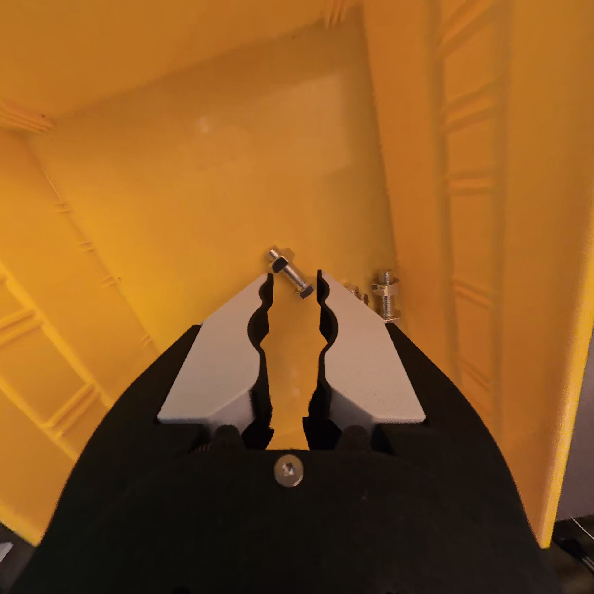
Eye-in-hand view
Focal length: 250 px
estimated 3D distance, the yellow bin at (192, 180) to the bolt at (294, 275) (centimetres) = 8
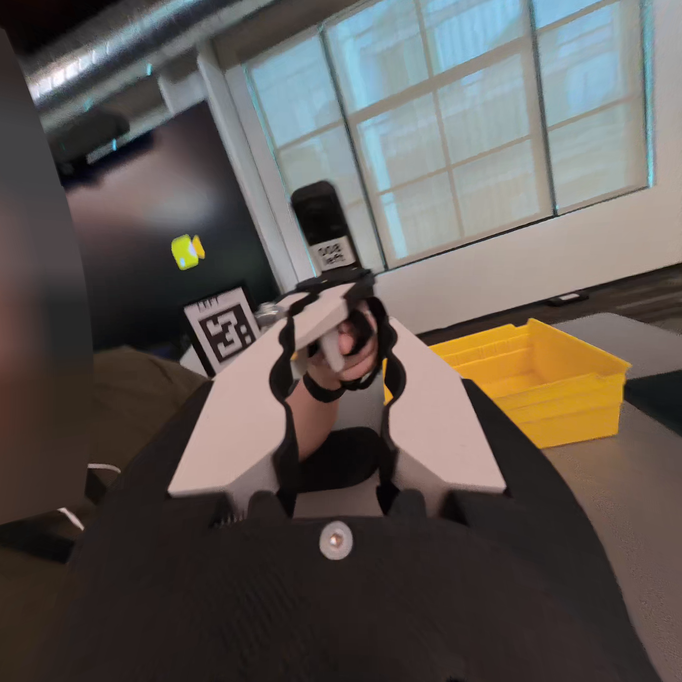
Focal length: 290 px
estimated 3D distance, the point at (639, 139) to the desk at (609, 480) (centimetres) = 346
